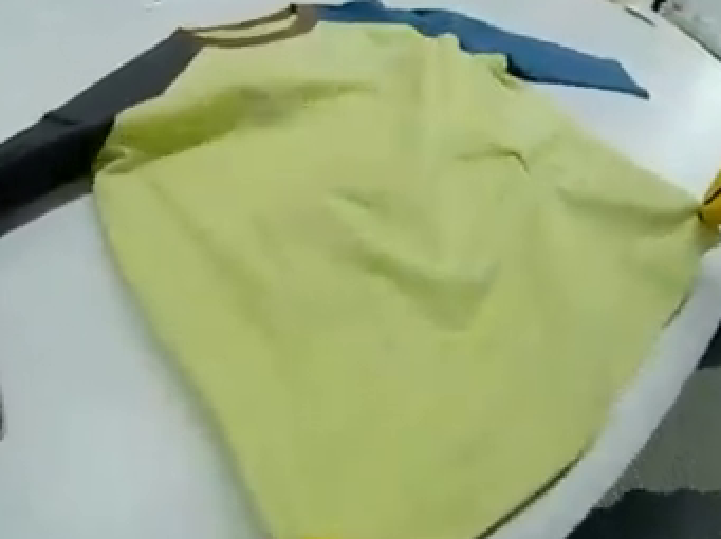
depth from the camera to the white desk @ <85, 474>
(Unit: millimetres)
133 mm
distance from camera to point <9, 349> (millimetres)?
156 mm
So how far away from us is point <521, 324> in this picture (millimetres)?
201 mm
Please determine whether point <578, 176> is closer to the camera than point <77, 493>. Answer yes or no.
no
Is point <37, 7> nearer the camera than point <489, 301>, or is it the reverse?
point <489, 301>
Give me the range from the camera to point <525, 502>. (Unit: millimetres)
153 mm
